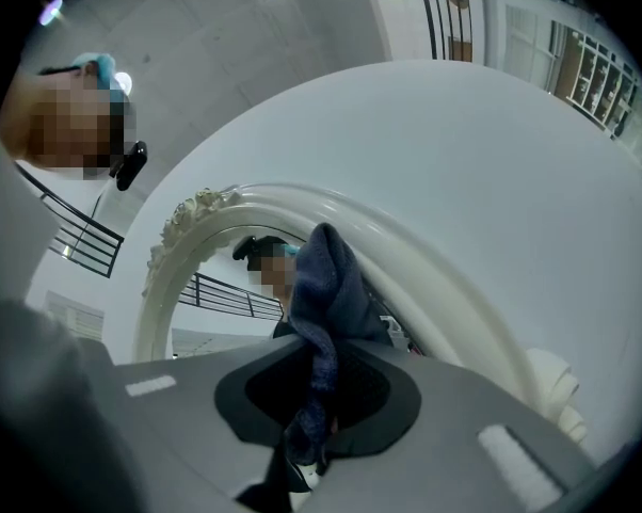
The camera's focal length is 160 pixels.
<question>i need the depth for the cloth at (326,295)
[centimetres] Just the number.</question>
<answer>9.4</answer>
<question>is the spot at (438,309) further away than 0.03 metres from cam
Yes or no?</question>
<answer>Yes.</answer>
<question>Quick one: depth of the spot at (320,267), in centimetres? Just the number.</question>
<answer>9.7</answer>
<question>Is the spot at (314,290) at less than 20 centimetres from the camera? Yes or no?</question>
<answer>Yes.</answer>
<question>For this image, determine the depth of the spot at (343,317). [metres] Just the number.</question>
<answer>0.095</answer>
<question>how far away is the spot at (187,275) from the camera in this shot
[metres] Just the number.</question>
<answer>0.262</answer>
